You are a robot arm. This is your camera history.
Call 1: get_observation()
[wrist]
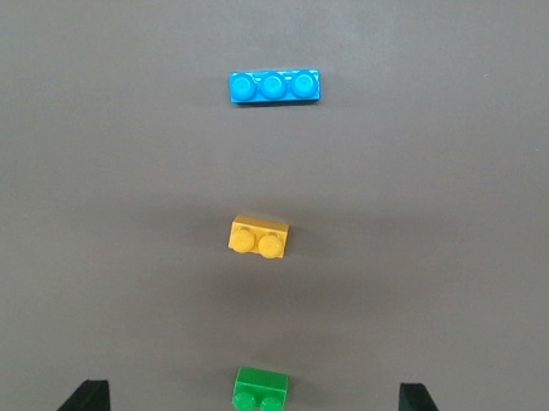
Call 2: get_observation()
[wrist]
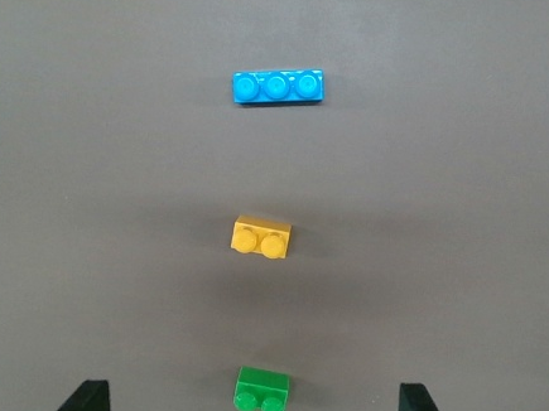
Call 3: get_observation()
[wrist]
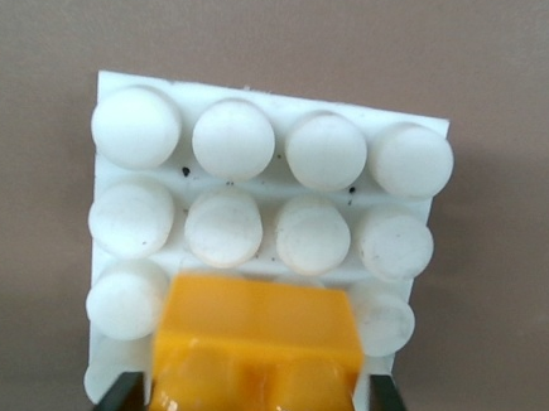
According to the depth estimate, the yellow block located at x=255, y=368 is 146 mm from the camera.
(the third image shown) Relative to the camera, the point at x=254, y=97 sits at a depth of 175 mm.
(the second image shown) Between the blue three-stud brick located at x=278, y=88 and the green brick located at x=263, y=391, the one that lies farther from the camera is the green brick.
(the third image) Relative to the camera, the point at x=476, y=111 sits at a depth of 188 mm.
